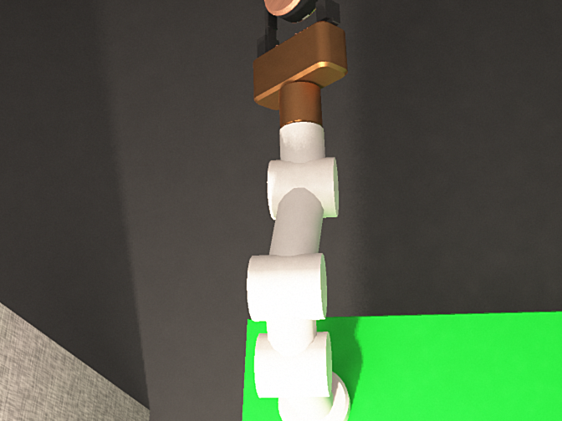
(1) Tell me how far into the scene the spot at pixel (180, 267) sits, measured from the camera. No need to be exact. Say it as you would aloud.
Solution: one hundred seventy-eight centimetres
(2) Tell me how far into the scene the spot at pixel (271, 310) sits, measured from the camera. No need to be exact. Say it as you would aloud.
Solution: seventy-eight centimetres
(3) Tell me how far into the scene the spot at pixel (328, 178) sits, measured from the camera. No need to be exact. Say it as you would aloud.
Solution: eighty-five centimetres
(4) Tell me how far into the scene the spot at pixel (286, 376) sits, measured from the camera. No need to be exact. Say it as you would aloud.
Solution: seventy-nine centimetres
(5) Tell me how far into the scene the spot at pixel (495, 176) sits, measured from the camera. No need to be exact. Say it as you would aloud.
Solution: one hundred seventy-six centimetres
(6) Tell me how far into the scene the spot at pixel (259, 383) sits, measured from the camera. No need to be exact. Say it as you would aloud.
Solution: eighty centimetres
(7) please estimate depth for the spot at pixel (295, 409)
No need to be exact. Say it as you would aloud.
Solution: ninety-two centimetres
